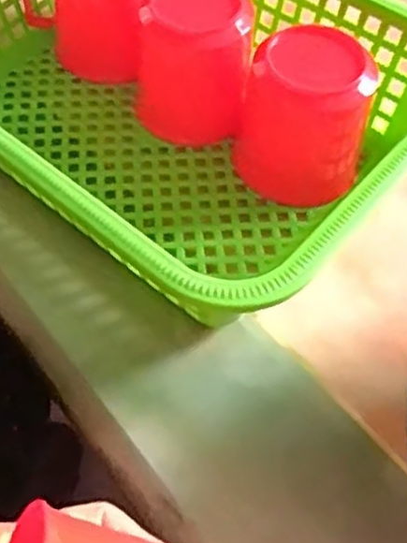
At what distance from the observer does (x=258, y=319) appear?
37.3 centimetres

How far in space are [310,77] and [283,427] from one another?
173mm

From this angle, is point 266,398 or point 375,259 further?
point 375,259

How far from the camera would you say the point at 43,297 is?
0.380 m

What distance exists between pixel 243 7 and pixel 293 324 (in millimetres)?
173

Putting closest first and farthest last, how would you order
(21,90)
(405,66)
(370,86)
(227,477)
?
(227,477)
(370,86)
(405,66)
(21,90)

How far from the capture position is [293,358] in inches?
14.35

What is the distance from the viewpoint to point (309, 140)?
0.386m

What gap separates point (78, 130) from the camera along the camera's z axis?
44.1 cm

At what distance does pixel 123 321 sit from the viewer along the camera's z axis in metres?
0.377

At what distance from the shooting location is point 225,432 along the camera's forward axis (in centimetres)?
34.7

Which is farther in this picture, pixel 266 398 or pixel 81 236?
pixel 81 236

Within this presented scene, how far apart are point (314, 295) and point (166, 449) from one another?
0.111 meters

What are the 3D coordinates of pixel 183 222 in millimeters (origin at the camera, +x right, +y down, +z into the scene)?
(-11, -28, 404)

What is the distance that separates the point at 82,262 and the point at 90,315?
3.2cm

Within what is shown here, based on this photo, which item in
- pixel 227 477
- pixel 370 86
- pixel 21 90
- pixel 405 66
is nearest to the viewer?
pixel 227 477

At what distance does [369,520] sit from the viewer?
1.049 ft

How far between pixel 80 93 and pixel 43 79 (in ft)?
0.097

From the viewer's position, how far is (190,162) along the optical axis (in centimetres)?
43.2

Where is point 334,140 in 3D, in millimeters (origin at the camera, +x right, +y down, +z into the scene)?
(70, -70, 389)

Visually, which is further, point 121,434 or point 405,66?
point 405,66

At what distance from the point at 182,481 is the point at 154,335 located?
0.074 m

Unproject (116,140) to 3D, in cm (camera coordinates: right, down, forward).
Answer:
(-5.4, -8.0, 43.8)
